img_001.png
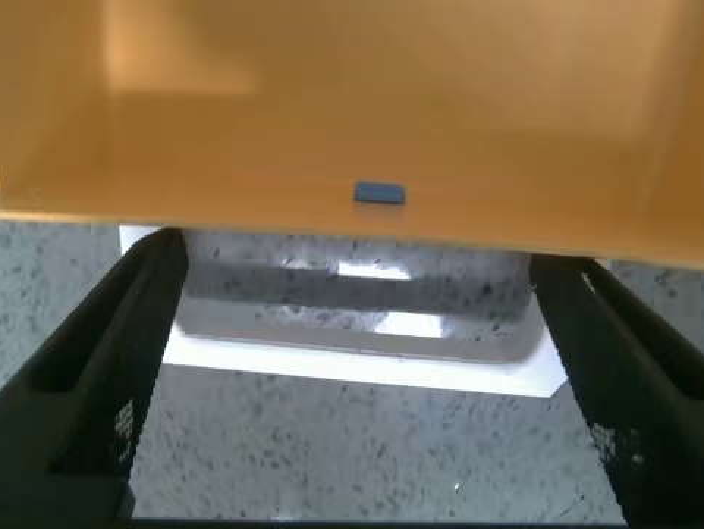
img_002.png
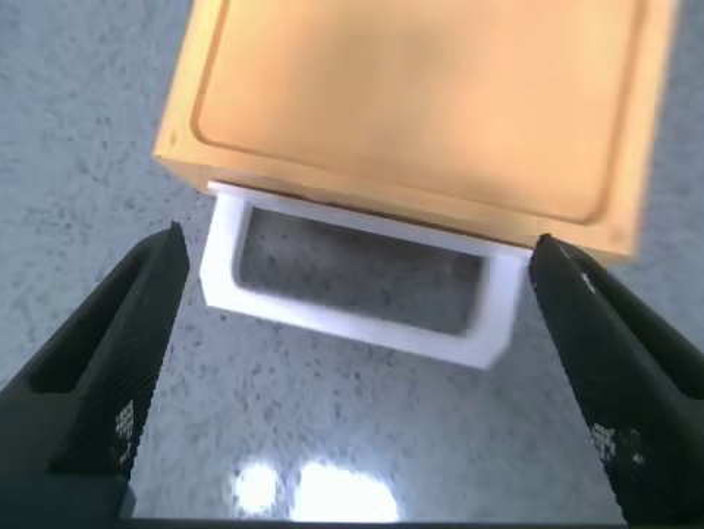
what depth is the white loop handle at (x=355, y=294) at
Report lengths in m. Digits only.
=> 0.263
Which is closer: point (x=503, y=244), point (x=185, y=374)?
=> point (x=503, y=244)
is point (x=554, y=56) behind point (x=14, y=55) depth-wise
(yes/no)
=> no
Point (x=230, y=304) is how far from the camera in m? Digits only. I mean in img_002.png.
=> 0.221
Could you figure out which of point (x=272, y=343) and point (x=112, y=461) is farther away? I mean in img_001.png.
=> point (x=272, y=343)
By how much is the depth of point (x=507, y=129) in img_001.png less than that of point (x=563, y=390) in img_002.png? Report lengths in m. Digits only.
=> 0.088
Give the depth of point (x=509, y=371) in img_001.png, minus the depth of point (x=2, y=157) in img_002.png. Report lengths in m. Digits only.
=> -0.076
